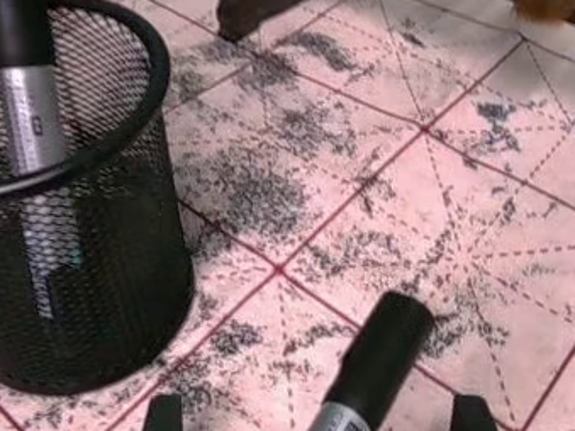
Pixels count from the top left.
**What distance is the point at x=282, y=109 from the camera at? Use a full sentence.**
The point at x=282, y=109 appears at a camera distance of 315 millimeters.

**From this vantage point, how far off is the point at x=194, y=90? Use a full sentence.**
The distance from the camera to the point at x=194, y=90 is 325 millimeters.

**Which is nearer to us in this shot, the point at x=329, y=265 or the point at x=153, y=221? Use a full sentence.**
When the point at x=329, y=265 and the point at x=153, y=221 are compared by distance to the camera, the closer is the point at x=153, y=221.

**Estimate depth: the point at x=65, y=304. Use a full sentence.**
The range from the camera to the point at x=65, y=304 is 187 millimeters.

